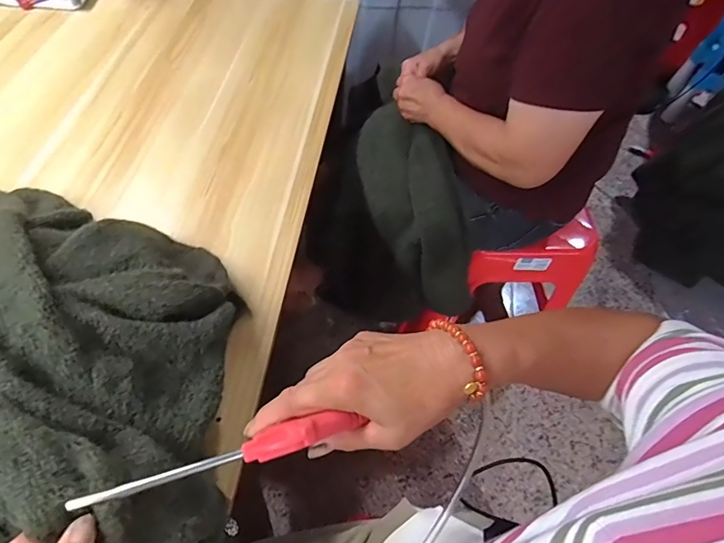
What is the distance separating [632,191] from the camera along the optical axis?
169.2 cm

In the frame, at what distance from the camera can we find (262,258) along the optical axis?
57.5 centimetres

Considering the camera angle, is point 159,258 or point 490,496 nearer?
point 159,258

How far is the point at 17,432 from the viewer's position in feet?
0.978

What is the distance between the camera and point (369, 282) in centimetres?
99.4

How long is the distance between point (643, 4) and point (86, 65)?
84.5cm

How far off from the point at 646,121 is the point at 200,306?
180.8cm

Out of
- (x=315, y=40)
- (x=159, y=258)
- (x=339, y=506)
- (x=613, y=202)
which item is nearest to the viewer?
(x=159, y=258)

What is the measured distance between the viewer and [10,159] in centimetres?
62.1

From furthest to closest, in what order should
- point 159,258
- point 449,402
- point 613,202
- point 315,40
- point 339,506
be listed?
point 613,202
point 339,506
point 315,40
point 159,258
point 449,402

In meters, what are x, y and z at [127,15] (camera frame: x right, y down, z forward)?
(-0.456, -0.496, 0.850)

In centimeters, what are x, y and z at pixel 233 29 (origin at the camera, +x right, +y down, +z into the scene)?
(-24.6, -46.1, 84.7)

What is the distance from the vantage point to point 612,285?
146.3 cm

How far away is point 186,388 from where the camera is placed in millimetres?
401

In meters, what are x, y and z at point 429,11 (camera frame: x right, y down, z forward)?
(0.153, -0.597, 1.044)

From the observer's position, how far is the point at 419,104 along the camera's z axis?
73.1cm

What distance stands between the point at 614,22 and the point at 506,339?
20.09 inches

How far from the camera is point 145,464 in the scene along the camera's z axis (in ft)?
1.059

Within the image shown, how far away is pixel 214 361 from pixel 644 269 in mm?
1523

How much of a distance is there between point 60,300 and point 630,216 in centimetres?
174.6

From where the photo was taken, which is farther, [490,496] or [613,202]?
[613,202]

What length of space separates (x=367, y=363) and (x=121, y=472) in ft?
0.610

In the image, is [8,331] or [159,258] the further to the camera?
[159,258]
